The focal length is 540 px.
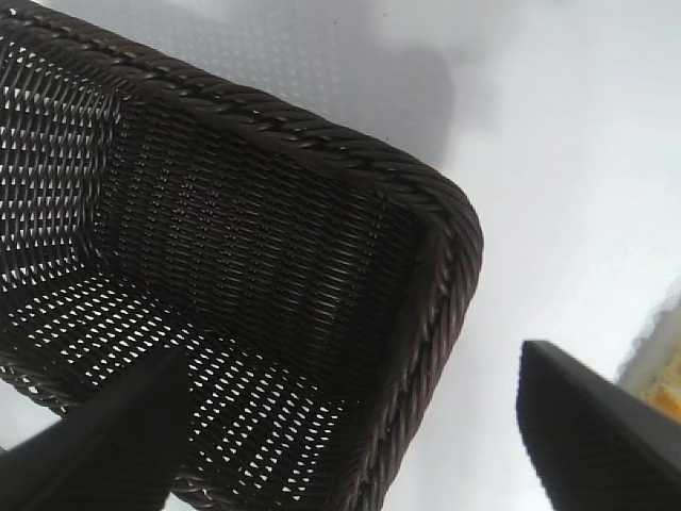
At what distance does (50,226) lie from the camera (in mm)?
348

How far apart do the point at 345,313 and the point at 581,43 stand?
190 millimetres

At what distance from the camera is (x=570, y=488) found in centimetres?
9.9

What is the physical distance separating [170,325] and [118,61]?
6.65 inches

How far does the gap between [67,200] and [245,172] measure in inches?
4.71

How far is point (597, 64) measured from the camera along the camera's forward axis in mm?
277

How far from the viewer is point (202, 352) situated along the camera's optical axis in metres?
0.333

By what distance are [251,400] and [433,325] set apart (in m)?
0.151

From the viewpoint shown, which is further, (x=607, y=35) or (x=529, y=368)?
(x=607, y=35)

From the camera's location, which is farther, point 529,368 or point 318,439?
point 318,439

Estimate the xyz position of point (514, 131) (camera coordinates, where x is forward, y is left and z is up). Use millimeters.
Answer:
(290, -90, 59)

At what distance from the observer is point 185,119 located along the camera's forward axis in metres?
0.342

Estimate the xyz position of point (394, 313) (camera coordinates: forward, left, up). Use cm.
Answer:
(31.0, -2.9, -4.0)

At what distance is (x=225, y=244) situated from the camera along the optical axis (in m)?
0.339

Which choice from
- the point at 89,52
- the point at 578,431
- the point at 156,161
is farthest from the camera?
the point at 156,161

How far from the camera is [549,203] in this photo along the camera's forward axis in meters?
0.287

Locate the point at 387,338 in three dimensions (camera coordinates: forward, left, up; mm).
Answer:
(311, -25, -54)

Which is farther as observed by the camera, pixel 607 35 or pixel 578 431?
pixel 607 35

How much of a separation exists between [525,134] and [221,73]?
182mm

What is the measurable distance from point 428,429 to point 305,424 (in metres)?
0.069

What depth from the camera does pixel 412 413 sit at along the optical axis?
21.2cm

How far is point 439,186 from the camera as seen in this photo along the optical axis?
20.2 cm

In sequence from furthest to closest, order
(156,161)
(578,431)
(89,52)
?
1. (156,161)
2. (89,52)
3. (578,431)
